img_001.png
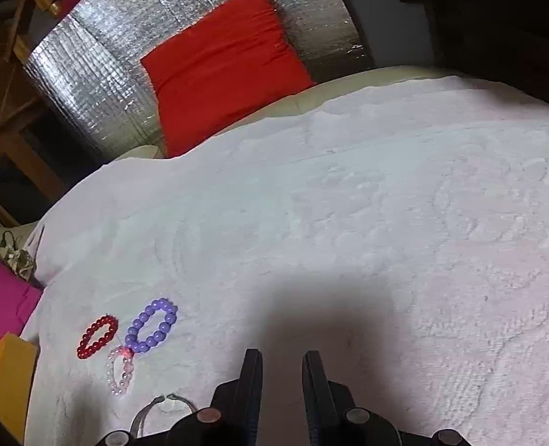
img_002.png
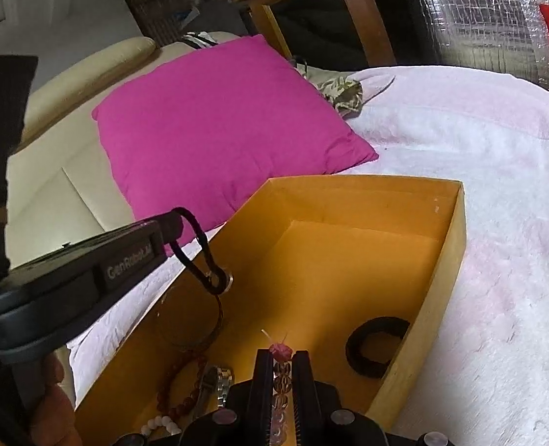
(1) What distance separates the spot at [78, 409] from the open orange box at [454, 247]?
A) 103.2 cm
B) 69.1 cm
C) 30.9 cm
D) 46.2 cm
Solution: C
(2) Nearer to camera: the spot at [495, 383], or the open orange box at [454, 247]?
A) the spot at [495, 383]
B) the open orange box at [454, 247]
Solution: A
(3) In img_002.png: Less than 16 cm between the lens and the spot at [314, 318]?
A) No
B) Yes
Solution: A
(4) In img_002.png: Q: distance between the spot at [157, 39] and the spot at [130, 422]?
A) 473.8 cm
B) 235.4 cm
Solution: A
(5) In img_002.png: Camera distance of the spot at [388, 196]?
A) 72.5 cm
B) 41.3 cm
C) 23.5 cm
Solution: C
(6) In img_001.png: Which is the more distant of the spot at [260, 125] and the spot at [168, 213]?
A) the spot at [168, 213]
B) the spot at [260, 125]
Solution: B
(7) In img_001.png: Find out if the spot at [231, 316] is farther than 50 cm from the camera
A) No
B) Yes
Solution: A
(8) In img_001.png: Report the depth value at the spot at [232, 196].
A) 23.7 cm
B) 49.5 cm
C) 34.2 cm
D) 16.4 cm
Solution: C
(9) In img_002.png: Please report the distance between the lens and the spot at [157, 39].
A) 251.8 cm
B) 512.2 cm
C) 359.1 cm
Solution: C
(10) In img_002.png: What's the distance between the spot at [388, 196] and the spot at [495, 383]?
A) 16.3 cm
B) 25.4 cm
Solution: A
